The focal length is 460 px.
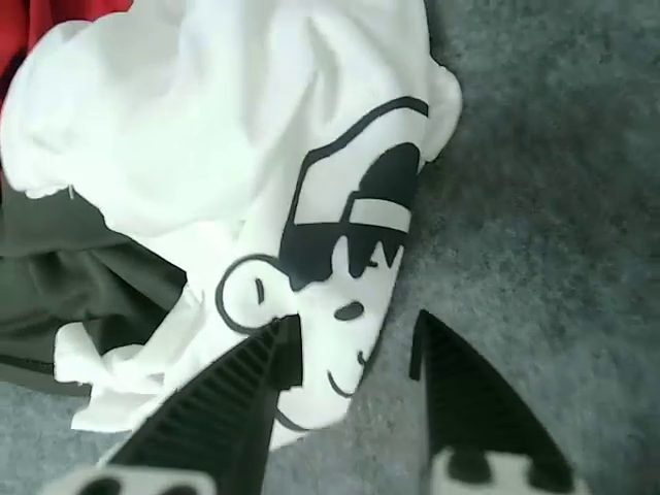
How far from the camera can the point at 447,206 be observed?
20.1 cm

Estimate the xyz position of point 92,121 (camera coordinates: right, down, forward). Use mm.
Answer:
(-69, -37, 136)

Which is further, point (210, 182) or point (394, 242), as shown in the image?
point (394, 242)

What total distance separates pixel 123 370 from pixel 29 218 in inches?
2.97

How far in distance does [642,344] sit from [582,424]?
41mm

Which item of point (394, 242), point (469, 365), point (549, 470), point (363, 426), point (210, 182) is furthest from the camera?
point (363, 426)

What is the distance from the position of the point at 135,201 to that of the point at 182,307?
64mm

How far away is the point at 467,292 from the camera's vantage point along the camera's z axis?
20.1 centimetres

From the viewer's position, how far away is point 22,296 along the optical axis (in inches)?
8.25

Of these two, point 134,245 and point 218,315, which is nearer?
point 218,315

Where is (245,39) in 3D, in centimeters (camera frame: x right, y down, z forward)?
(-2.4, -6.1, 13.7)

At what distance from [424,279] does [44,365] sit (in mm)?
184

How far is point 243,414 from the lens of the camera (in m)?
0.092

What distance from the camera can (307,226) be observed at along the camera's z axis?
15.2cm

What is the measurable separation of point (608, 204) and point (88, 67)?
0.194 m

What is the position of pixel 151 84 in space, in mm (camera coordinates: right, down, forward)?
(-52, -48, 138)

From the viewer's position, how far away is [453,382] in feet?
0.327

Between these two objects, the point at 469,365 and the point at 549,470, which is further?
the point at 469,365

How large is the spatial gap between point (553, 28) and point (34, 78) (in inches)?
7.56

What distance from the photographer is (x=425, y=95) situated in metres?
0.169

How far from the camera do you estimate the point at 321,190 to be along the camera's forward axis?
155 mm

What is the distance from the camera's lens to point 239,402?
0.314ft

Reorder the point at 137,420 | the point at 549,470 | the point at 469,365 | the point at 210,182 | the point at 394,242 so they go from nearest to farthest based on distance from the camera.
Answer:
1. the point at 549,470
2. the point at 469,365
3. the point at 210,182
4. the point at 394,242
5. the point at 137,420
